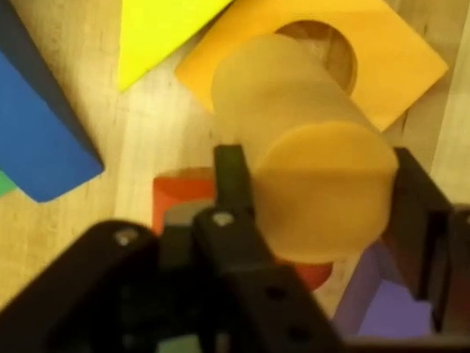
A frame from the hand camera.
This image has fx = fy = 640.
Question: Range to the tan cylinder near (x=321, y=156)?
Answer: 0.148m

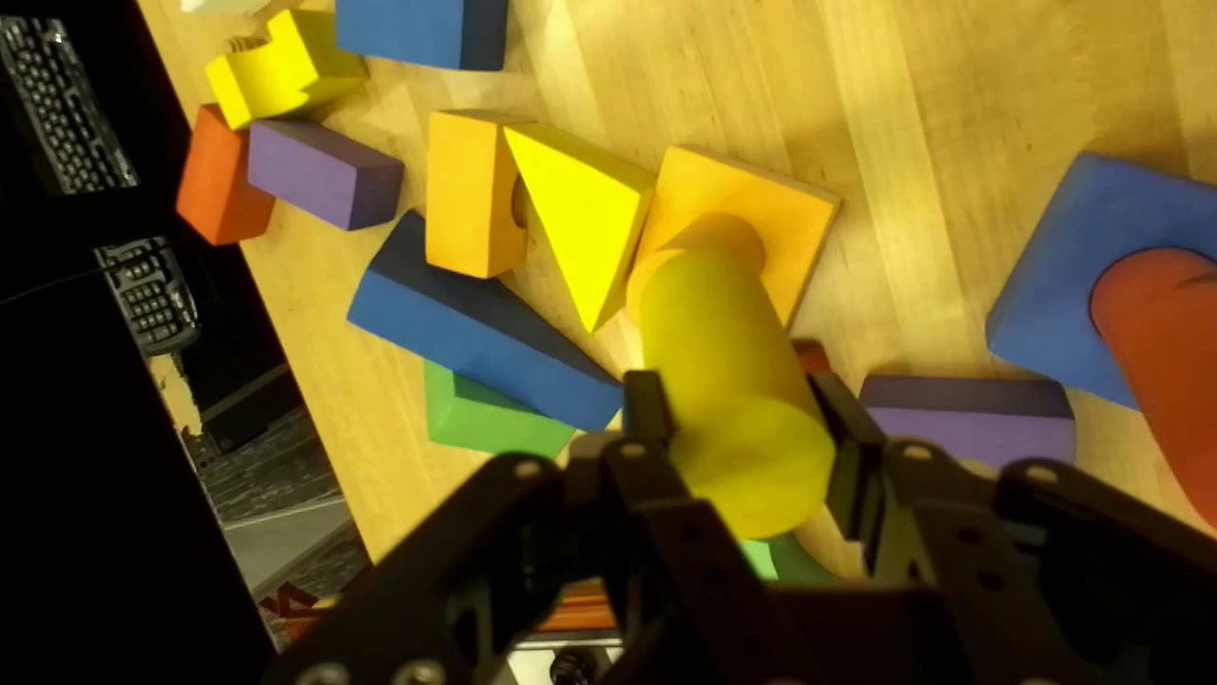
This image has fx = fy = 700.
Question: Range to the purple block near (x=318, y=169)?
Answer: 0.369m

